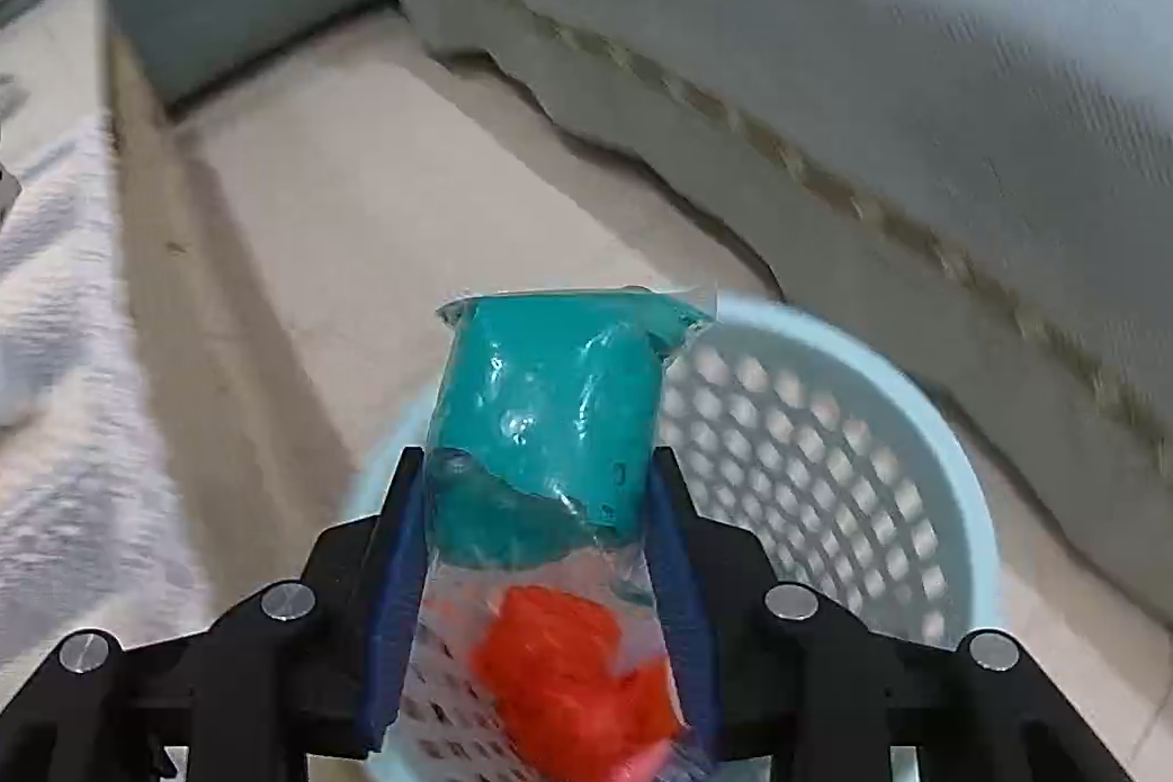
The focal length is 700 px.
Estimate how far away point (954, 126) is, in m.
0.406
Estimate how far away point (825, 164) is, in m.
0.540
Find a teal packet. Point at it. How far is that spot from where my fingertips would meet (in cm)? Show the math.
Where the fingertips would meet: at (547, 497), depth ≈ 12.9 cm
Teal packet: at (540, 439), depth ≈ 10.8 cm
Forward = object depth − fingertip depth = 10.8 − 12.9 = -2.1 cm
Right of the fingertips ≈ -0.1 cm
Down from the fingertips ≈ -1.6 cm
Straight-line distance = √(forward² + right² + down²) = √((-2.1)² + (-0.1)² + (-1.6)²) = 2.6 cm
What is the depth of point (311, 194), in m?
0.979
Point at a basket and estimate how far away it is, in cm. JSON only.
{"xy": [797, 434], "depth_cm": 33.5}
